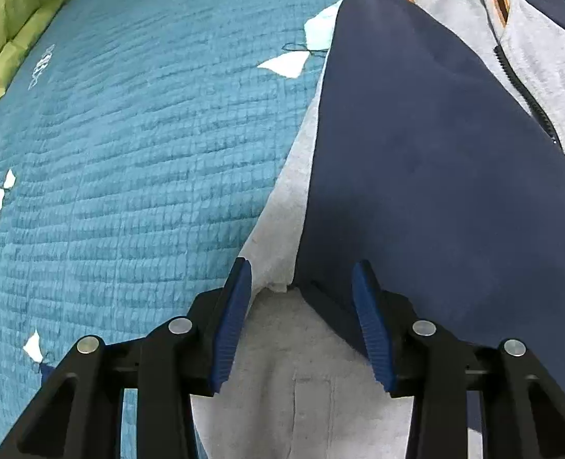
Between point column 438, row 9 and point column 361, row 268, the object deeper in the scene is point column 438, row 9.
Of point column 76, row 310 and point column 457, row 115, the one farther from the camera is point column 76, row 310.
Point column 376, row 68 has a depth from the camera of 18 centimetres.
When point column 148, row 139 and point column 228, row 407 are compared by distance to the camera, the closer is point column 228, row 407.
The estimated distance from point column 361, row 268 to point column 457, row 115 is 13 centimetres.
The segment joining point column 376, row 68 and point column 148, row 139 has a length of 18 centimetres.
